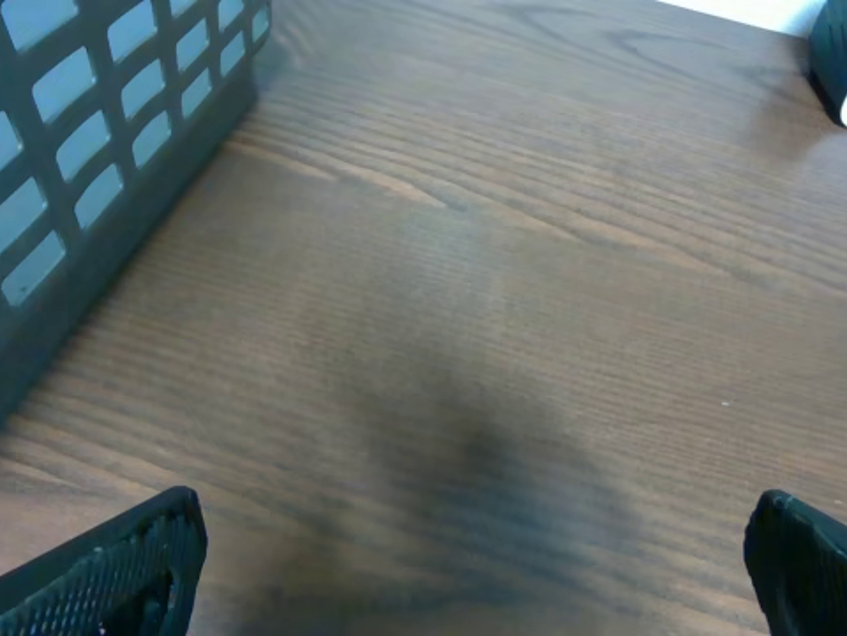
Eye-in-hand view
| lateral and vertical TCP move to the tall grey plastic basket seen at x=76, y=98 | left: 11.9 cm; up: 5.7 cm |
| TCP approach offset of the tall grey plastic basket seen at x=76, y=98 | 11.3 cm |
